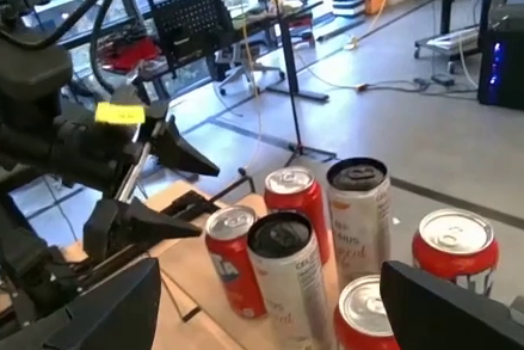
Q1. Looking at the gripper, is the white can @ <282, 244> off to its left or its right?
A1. Right.

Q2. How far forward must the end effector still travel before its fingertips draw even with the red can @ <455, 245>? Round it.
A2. 0.18 m.

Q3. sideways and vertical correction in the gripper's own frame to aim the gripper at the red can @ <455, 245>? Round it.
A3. Right: 0.16 m, then down: 0.08 m.

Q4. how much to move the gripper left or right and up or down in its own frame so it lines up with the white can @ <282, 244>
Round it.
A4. Right: 0.02 m, then down: 0.08 m.

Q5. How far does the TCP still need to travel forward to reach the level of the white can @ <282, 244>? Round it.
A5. 0.18 m.

